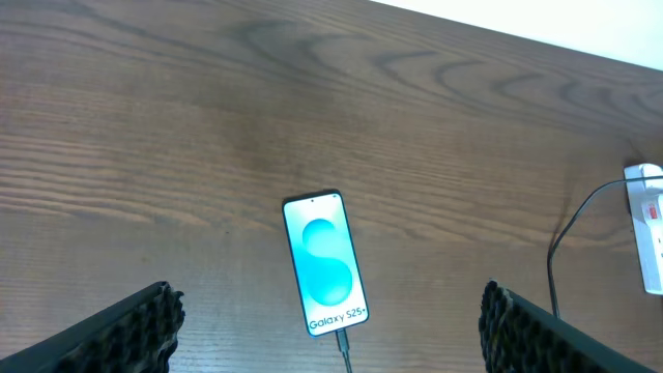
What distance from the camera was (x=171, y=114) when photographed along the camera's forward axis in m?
0.395

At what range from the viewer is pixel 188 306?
358mm

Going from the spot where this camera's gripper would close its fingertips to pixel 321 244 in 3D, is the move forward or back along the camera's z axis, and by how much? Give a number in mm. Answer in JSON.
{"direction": "forward", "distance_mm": 304}

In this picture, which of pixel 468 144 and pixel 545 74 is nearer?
pixel 468 144

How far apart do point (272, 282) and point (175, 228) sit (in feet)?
0.406

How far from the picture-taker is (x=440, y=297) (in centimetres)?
43.3

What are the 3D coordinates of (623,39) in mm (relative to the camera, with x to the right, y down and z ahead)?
(495, -252, 572)

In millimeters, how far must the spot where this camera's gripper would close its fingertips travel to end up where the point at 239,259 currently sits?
309

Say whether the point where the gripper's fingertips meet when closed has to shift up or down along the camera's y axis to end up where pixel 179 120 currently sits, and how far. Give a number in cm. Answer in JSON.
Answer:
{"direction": "up", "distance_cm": 11.2}

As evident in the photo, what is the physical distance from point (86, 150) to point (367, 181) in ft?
1.065

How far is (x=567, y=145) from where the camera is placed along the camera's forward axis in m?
0.542

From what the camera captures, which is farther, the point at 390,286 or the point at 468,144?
the point at 468,144

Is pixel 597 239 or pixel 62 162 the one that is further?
pixel 597 239

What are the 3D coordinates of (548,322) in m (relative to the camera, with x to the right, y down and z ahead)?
(0.048, 0.031, 0.075)

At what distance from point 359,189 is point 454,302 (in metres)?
0.192

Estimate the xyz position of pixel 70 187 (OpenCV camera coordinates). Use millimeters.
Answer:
(-280, 0, 353)

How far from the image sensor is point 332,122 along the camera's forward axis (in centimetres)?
44.5

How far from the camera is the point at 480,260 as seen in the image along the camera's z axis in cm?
45.8

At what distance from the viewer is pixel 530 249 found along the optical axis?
0.483 metres

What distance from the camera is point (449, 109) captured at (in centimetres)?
49.7

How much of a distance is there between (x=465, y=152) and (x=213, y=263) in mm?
370

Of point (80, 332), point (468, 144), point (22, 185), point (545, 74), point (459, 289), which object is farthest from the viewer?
point (545, 74)

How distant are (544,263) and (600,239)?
0.119m

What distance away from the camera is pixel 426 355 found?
41.2cm

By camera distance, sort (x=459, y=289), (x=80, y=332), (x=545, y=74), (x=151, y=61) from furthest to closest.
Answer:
(x=545, y=74) → (x=459, y=289) → (x=151, y=61) → (x=80, y=332)

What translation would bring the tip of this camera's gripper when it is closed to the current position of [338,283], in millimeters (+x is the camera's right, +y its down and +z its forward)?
(5, 79, 299)

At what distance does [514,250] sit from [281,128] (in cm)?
36.5
